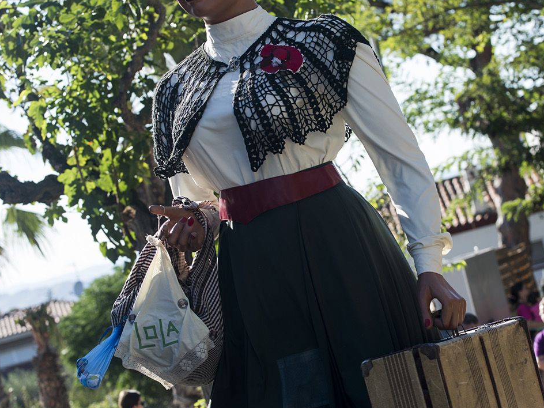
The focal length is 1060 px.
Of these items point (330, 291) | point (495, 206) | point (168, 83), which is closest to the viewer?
point (330, 291)

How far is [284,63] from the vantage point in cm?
282

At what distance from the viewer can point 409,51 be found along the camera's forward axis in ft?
55.3

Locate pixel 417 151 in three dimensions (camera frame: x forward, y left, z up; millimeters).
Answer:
(2801, -386, 139)

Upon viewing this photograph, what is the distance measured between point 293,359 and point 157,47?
3.85 meters

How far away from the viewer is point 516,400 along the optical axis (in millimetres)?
2508

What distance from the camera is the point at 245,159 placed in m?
2.86

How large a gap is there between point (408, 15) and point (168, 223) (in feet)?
47.5

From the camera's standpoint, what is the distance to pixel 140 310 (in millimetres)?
2796

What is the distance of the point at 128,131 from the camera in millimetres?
5903

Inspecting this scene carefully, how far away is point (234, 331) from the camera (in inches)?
111

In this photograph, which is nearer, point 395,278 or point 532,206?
point 395,278

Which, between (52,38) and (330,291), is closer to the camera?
(330,291)

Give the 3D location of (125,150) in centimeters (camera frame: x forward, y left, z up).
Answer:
(587, 80, 29)

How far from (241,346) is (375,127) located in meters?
0.68

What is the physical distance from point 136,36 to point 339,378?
148 inches

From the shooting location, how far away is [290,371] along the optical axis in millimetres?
2660

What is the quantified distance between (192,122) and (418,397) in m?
1.02

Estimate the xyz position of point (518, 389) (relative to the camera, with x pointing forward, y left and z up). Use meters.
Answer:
(2.53, -0.59, -0.45)

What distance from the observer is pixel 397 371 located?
2.34m

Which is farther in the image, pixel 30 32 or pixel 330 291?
pixel 30 32

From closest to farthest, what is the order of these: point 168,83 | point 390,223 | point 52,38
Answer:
point 168,83
point 52,38
point 390,223

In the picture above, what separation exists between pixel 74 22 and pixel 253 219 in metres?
3.19
